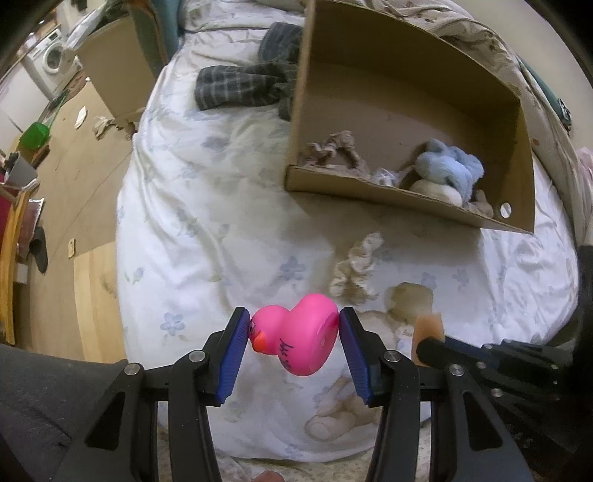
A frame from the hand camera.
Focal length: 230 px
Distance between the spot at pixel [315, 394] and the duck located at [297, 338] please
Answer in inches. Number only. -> 4.5
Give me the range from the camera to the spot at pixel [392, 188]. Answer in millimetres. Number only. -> 133
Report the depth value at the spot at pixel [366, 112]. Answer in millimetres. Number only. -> 220
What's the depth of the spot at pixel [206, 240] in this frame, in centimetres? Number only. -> 19.7
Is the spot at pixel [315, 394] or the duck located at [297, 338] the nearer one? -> duck located at [297, 338]
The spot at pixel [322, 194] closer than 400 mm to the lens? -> Yes
